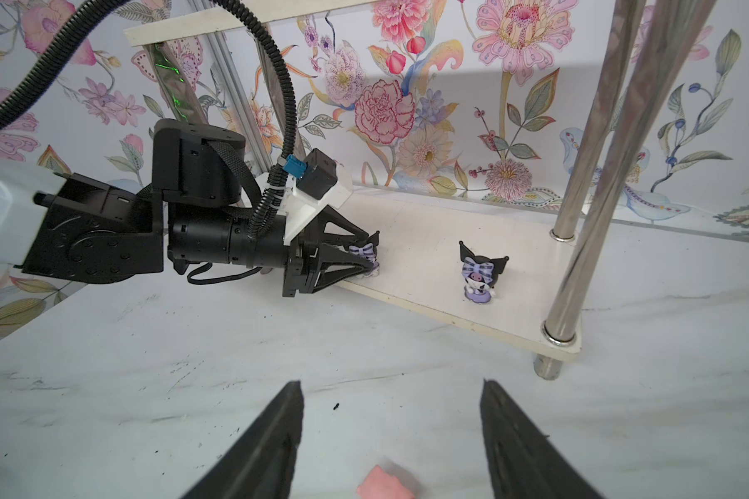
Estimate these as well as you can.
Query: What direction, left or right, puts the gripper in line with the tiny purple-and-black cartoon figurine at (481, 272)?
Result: Right.
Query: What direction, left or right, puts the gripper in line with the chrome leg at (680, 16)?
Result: Right.
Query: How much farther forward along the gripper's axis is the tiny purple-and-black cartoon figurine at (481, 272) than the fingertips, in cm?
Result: 17.7 cm.
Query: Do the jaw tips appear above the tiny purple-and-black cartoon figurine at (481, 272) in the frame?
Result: No.
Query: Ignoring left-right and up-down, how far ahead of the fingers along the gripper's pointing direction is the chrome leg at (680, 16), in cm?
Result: 9.6 cm.
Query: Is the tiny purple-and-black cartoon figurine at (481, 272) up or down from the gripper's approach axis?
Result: Down.
